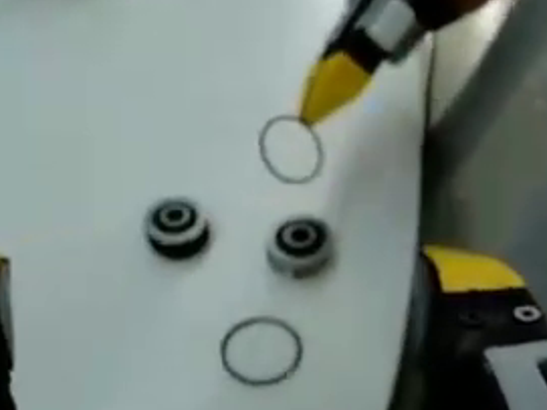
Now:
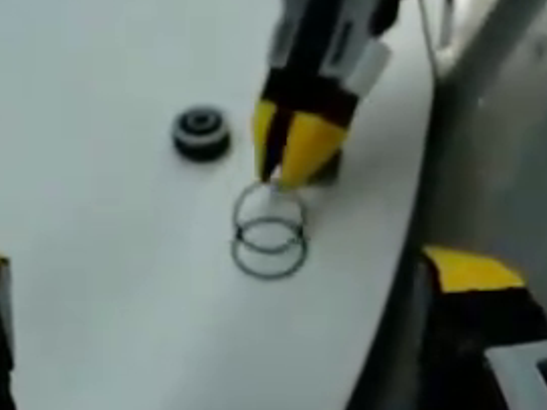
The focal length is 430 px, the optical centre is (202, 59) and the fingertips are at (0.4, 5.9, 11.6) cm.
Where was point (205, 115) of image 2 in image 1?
[178, 209]
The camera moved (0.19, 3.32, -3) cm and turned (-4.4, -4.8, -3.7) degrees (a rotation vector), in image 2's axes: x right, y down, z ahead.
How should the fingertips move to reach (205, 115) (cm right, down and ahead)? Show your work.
In image 1: (178, 209)
Lens distortion: too large to triangulate
Estimated depth: about 31.3 cm
Right of the camera = (x - centre x) * depth / focal length = (205 - 202) * 31.3 / 430 = 0.2 cm
Down from the camera = (y - centre y) * depth / focal length = (115 - 59) * 31.3 / 430 = 4.1 cm
Offset = (right, down, depth) - fingertips = (0.2, 4.1, 31.3) - (0.4, 5.9, 11.6) = (-0.2, -1.8, 19.7) cm
Between the fingers? no
